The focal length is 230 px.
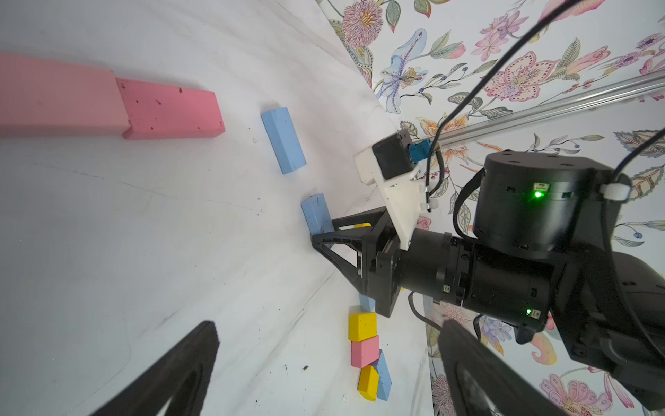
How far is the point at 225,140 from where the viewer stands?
0.193 metres

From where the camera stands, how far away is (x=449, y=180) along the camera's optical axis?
2.538ft

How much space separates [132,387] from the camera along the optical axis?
0.063 metres

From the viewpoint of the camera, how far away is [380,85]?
24.15 inches

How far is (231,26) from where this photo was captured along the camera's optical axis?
0.699 feet

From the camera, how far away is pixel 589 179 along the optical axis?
5.38 inches

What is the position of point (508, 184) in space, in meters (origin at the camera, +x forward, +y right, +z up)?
(0.150, 0.113, 0.014)

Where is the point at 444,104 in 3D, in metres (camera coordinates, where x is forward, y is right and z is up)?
(0.676, 0.324, 0.281)

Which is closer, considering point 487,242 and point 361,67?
point 487,242

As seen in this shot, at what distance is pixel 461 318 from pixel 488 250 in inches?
23.96

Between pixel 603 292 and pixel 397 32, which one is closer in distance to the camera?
pixel 603 292

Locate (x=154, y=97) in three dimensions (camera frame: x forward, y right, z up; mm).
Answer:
(137, -107, 62)

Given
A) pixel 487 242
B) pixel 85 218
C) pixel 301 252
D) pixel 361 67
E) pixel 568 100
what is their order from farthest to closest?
pixel 568 100 → pixel 361 67 → pixel 301 252 → pixel 487 242 → pixel 85 218

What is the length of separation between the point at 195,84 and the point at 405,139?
167 mm

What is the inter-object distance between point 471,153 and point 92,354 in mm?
890

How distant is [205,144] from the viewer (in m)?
0.177

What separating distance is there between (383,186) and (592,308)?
0.487ft

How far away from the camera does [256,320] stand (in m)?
0.195

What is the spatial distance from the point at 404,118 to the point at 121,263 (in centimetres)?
75.8

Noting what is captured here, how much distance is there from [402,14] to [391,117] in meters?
0.294

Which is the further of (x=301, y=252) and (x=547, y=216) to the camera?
(x=301, y=252)

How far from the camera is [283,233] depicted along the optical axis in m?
0.235

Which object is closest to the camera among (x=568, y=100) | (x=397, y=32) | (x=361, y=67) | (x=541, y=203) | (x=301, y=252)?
(x=541, y=203)
